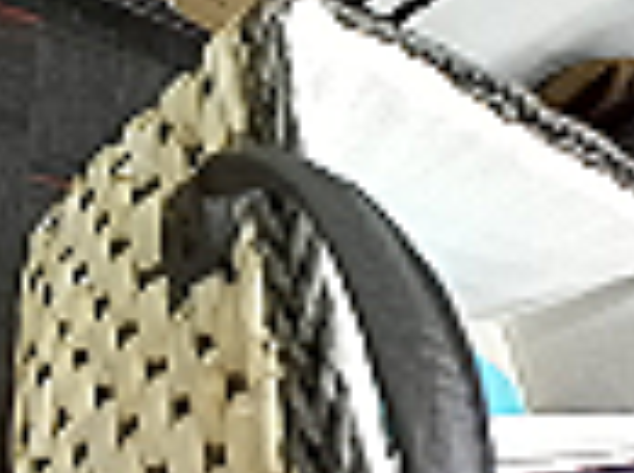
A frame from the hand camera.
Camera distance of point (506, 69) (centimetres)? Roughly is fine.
188 centimetres
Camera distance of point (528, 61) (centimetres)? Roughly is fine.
187 centimetres
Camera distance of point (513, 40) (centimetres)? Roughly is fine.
178 centimetres
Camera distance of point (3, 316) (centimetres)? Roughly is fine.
85 centimetres
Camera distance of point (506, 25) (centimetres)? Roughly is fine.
173 centimetres
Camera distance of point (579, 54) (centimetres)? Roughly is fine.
186 centimetres
